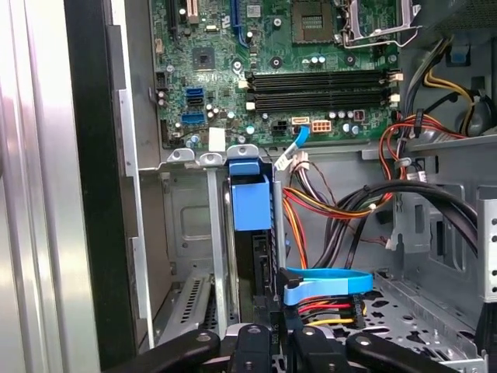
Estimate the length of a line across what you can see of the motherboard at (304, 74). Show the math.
Physical size ≈ 24.1 cm
Opposite edges: (155, 74), (398, 74)
Size in pixels = 398 - 155 = 243 px
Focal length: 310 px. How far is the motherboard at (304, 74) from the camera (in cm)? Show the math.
Distance = focal length * physical size / size in pixels = 310 * 24.1 / 243 = 30.7 cm
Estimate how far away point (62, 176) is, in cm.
33.0
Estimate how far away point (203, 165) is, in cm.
17.3
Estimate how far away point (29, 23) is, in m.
0.32
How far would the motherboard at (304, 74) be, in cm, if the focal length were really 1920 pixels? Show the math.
Distance = focal length * physical size / size in pixels = 1920 * 24.1 / 243 = 190.4 cm
